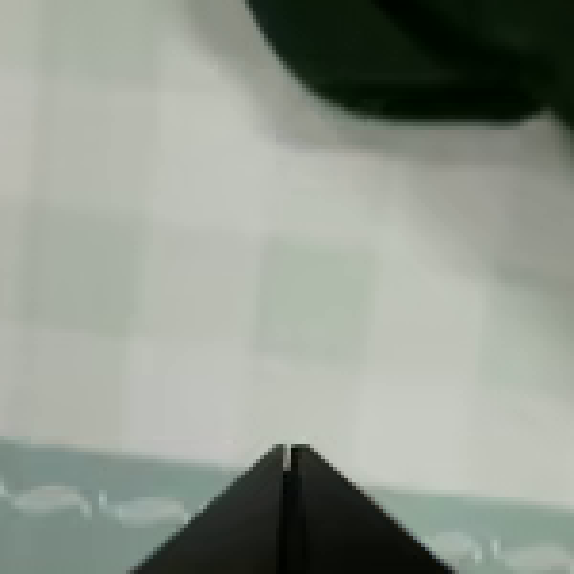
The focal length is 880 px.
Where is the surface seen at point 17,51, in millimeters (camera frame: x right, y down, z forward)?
(-87, -76, 285)

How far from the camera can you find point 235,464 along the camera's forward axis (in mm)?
316

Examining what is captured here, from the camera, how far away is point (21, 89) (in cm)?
28.7

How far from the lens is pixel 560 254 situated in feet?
1.02

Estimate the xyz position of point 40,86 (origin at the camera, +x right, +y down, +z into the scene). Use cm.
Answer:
(-8.1, -6.6, 28.7)

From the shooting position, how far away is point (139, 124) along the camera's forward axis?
29.2cm

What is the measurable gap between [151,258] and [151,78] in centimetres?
6.0

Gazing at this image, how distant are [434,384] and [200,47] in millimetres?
142

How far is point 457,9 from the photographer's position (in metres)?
0.28

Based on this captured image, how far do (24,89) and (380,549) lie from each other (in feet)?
0.69

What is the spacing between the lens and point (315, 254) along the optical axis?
11.99 inches

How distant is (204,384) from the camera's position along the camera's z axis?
31.0cm

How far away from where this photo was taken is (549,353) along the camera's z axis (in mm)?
316

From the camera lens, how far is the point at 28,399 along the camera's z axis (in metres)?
0.31

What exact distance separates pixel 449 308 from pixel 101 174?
0.13 metres

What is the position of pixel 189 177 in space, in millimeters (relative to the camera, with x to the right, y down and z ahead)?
(-33, -37, 297)

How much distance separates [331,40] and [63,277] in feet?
0.39
